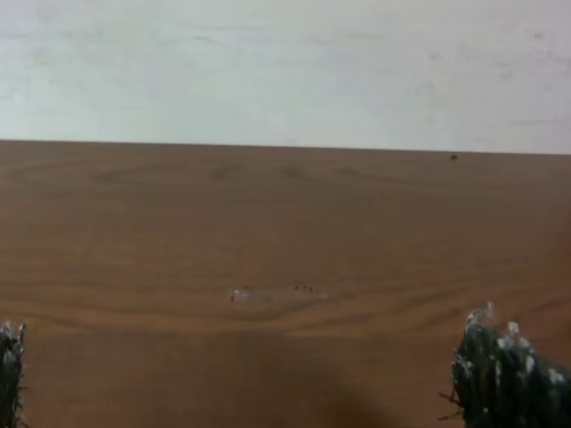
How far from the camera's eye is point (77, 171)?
0.507 m

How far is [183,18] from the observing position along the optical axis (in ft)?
1.708

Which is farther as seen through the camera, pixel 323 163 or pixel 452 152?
pixel 452 152

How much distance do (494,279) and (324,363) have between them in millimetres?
194

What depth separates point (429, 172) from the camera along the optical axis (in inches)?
23.67

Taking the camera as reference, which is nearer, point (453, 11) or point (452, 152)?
point (453, 11)

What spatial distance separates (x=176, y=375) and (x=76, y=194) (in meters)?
0.273

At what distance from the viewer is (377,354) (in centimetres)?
32.5

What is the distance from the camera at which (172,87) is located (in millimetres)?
561

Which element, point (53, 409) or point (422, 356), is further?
point (422, 356)

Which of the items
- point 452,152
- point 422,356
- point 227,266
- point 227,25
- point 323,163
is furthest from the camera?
point 452,152

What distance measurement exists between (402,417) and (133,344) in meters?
0.182

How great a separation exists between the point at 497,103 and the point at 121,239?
0.526 metres

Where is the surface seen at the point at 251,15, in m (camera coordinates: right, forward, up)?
(-0.042, 0.531, 0.241)

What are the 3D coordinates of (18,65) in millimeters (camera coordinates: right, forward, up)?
(-341, 519, 191)

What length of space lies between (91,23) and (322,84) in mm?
300

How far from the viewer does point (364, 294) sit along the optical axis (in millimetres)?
378

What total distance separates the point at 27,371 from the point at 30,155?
1.177 feet

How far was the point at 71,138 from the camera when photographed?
0.577 m

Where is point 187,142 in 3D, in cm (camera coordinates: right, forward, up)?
(-13.8, 60.4, 10.0)

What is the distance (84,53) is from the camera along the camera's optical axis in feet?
1.718

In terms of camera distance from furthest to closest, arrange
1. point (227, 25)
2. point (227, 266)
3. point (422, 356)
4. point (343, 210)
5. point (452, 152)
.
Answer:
point (452, 152) > point (227, 25) > point (343, 210) > point (227, 266) > point (422, 356)

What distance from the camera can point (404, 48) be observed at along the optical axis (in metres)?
0.578
